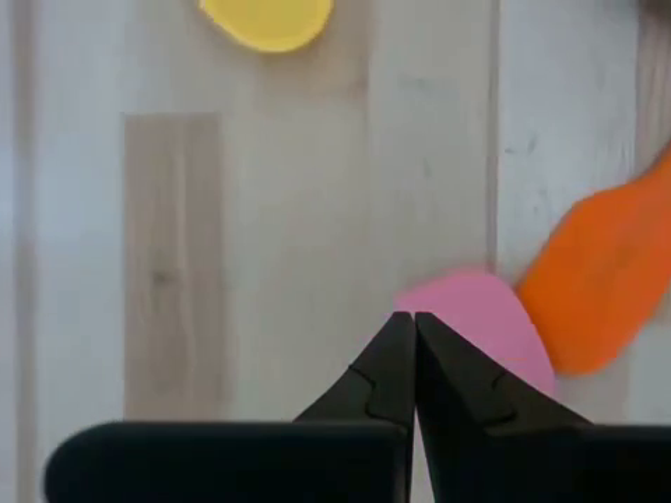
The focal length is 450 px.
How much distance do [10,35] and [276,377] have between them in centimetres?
15.9

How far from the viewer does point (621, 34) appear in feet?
0.450

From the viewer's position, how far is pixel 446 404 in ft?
0.229

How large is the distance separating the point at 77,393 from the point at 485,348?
150 mm

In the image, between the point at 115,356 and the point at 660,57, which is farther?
the point at 115,356

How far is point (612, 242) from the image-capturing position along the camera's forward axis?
0.445 feet

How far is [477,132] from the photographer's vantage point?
146 millimetres

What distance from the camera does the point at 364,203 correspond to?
0.154 metres

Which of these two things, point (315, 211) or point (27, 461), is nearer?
point (315, 211)

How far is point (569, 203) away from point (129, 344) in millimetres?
162

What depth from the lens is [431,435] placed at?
0.080 metres

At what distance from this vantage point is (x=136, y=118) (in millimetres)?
168

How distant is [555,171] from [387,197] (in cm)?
5.5

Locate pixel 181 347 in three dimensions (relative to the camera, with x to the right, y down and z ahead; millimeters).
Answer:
(-55, 35, 167)

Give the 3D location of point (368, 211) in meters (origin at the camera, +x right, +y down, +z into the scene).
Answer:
(0.011, -0.013, 0.154)

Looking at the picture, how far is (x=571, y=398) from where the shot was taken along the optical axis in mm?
143
